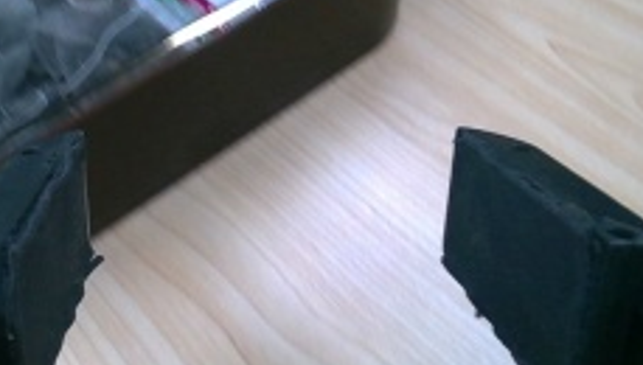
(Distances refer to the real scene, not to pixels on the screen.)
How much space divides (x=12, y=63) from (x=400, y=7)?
0.585ft

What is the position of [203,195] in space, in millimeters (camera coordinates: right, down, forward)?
(-45, 5, 232)

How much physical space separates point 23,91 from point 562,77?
214 millimetres

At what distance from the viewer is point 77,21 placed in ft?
0.665

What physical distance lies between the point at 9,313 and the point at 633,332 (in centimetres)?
7.1

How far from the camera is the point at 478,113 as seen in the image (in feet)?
0.848

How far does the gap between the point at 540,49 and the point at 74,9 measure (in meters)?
0.197

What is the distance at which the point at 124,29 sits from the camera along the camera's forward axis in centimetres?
19.8

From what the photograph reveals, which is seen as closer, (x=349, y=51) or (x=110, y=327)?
(x=110, y=327)

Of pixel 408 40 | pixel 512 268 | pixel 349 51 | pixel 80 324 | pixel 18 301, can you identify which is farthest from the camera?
pixel 408 40

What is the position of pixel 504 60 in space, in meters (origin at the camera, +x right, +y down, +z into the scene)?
(0.077, -0.053, 0.275)

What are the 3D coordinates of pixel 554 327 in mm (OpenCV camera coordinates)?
(28, 17, 82)

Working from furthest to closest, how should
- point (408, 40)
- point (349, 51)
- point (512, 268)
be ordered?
point (408, 40)
point (349, 51)
point (512, 268)

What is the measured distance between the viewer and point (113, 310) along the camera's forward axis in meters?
0.206

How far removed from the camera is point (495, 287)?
0.094m

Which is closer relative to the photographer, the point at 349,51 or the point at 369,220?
the point at 369,220

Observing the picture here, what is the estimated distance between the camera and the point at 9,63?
193mm

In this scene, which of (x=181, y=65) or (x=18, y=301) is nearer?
(x=18, y=301)

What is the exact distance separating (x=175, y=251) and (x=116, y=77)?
2.77 inches

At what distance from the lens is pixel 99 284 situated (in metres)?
0.211

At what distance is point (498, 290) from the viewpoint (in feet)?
0.306

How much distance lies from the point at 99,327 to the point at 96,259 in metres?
0.023

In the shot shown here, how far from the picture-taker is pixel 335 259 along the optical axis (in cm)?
22.1
